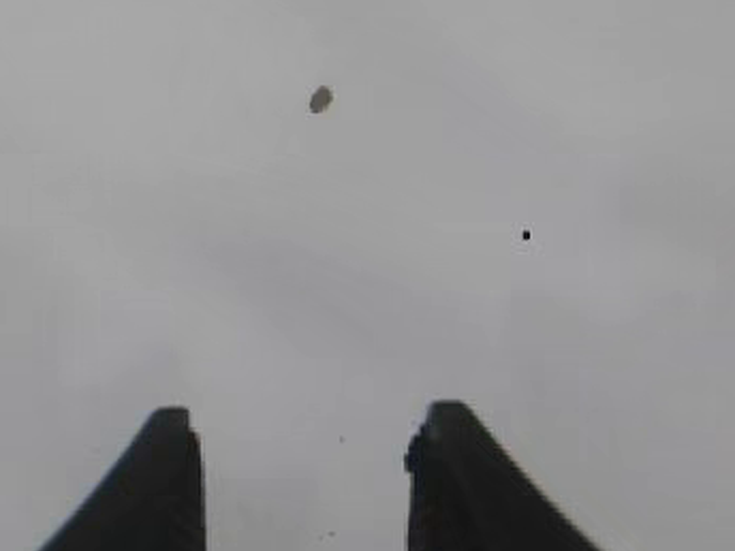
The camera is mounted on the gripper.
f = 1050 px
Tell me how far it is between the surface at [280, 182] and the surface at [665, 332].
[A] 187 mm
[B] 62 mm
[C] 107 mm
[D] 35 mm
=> [C]
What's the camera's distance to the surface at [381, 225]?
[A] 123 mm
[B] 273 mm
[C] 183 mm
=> [B]
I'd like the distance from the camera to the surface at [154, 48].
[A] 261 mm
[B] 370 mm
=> [A]
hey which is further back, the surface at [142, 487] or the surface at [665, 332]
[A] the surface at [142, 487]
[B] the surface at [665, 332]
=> [B]
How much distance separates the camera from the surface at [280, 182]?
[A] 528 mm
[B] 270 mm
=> [B]
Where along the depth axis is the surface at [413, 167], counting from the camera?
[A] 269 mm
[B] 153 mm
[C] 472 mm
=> [A]
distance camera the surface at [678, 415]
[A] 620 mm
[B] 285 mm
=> [B]
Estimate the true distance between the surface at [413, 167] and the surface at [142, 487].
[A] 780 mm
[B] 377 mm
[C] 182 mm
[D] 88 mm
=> [C]
